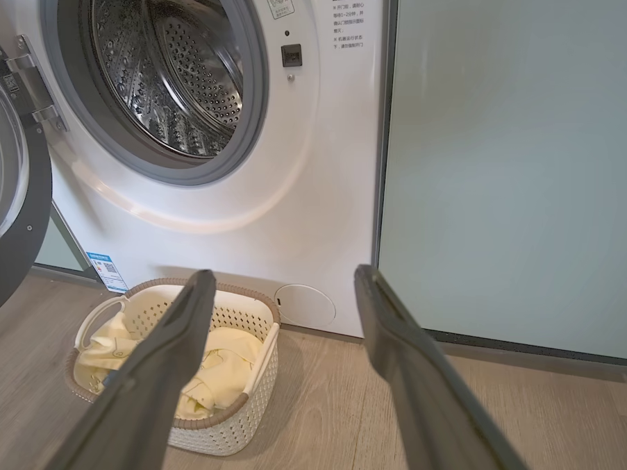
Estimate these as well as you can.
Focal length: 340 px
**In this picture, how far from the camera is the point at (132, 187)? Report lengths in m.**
0.557

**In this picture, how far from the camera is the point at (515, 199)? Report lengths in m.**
0.398

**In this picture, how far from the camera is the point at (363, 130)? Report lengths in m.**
0.392

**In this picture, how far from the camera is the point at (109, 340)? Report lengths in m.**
0.488

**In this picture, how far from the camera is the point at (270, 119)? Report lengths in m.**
0.429

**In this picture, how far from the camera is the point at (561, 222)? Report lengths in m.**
0.401

